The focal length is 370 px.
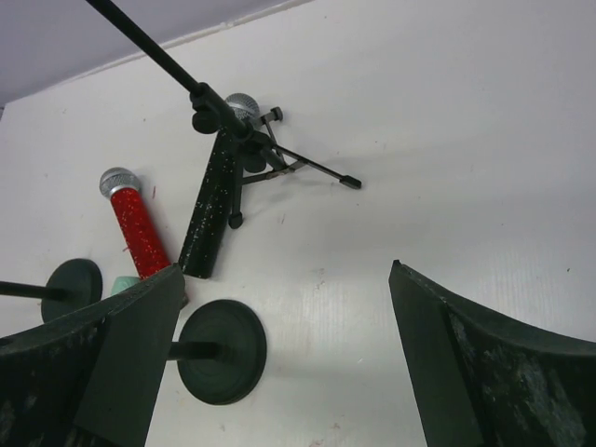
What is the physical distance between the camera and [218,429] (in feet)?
1.245

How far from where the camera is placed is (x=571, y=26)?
34.9cm

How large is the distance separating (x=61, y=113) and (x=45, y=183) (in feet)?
0.481

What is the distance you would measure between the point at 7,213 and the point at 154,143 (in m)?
0.350

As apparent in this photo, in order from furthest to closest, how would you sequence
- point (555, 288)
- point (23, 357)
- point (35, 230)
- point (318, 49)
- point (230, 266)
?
point (35, 230) > point (318, 49) > point (230, 266) > point (555, 288) > point (23, 357)

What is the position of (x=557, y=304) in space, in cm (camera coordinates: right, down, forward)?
(20.7, 6.3, 29.1)

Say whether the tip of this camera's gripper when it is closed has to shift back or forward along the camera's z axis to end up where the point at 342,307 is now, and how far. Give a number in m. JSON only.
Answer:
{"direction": "forward", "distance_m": 0.214}

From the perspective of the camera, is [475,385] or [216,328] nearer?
[475,385]

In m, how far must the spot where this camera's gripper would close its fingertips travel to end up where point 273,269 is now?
0.261

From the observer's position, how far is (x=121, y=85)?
2.075 feet

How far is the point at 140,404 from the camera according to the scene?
4.26 inches

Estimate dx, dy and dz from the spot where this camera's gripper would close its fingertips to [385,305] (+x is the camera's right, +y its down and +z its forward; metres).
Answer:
(0.086, 0.057, 0.197)

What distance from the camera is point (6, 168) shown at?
2.333 feet

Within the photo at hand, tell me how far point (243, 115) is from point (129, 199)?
0.189m

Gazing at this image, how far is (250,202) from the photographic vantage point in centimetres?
44.5

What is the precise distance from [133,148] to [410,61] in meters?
0.421

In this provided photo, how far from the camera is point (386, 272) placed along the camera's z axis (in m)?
0.355

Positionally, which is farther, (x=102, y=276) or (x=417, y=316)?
(x=102, y=276)

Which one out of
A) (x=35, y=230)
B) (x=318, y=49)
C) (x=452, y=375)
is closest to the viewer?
(x=452, y=375)

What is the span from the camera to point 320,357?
1.173ft

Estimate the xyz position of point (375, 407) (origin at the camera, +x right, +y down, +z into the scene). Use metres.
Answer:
(0.067, 0.163, 0.325)

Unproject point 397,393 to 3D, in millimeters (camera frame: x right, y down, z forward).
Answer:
(85, 148, 321)

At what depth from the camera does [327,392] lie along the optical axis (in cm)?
34.6

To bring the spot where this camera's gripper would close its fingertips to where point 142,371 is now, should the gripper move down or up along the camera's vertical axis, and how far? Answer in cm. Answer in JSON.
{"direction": "down", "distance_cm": 2.5}

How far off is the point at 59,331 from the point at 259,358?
0.312 metres

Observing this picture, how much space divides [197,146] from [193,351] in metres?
0.283

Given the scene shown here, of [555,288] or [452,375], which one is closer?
[452,375]
